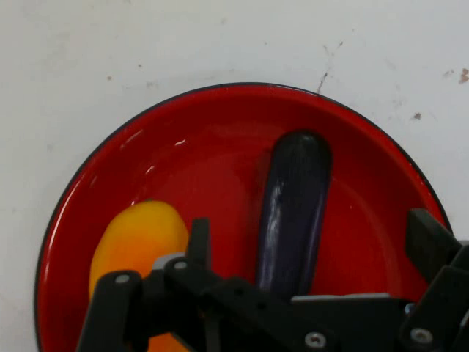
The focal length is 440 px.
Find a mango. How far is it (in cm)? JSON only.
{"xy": [135, 238], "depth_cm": 25.0}
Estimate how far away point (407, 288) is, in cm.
25.9
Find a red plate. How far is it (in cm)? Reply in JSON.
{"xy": [205, 147], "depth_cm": 30.5}
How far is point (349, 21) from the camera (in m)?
0.337
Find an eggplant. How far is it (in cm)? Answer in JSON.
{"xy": [293, 212], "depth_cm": 25.2}
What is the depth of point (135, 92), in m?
0.331
